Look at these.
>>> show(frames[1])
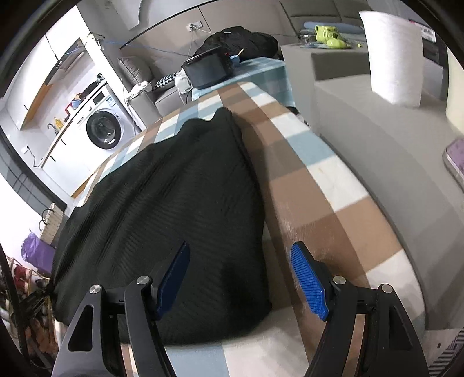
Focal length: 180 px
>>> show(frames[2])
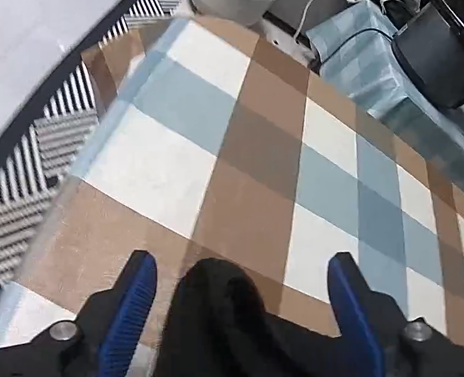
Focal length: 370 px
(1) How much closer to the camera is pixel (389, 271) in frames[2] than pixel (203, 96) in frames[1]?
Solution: 17.9 centimetres
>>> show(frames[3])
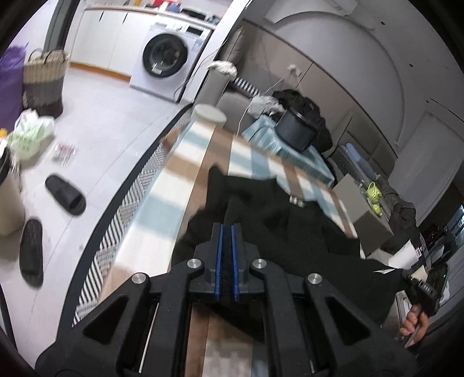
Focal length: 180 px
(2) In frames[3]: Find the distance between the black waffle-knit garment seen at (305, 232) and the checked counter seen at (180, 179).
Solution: Around 32.6 centimetres
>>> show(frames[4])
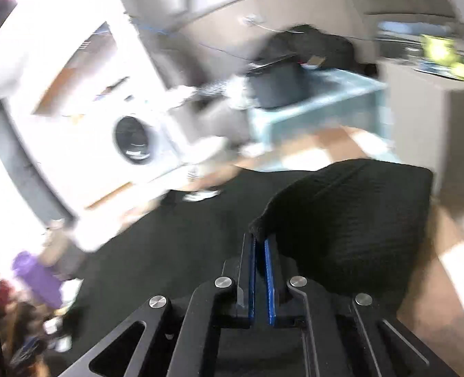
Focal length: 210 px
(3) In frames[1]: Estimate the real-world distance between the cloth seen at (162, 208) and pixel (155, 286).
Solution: Around 15.4 centimetres
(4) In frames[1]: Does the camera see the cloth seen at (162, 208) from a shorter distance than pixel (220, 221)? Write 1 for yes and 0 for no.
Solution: 0
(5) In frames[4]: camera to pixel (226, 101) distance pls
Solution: Around 150.6 centimetres
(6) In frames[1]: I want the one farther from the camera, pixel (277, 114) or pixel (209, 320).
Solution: Pixel (277, 114)
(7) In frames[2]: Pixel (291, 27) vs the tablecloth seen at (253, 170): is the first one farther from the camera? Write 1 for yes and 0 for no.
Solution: 1
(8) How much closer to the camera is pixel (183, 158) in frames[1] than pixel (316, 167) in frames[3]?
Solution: 99.8 centimetres
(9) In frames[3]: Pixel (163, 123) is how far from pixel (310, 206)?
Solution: Around 138.0 centimetres
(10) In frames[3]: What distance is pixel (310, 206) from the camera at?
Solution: Around 52.1 centimetres
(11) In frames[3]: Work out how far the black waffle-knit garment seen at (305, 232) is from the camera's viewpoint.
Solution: Around 40.9 centimetres
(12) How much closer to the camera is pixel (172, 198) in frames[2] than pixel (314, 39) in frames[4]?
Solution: 95.3 centimetres
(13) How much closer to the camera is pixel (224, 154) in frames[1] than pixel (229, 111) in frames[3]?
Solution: 140.7 centimetres
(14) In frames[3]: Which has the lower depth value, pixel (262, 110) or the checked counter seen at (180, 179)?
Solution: The checked counter seen at (180, 179)
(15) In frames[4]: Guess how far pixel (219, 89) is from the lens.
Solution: Around 150.2 centimetres
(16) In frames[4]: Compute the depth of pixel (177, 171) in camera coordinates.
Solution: Around 178.5 centimetres
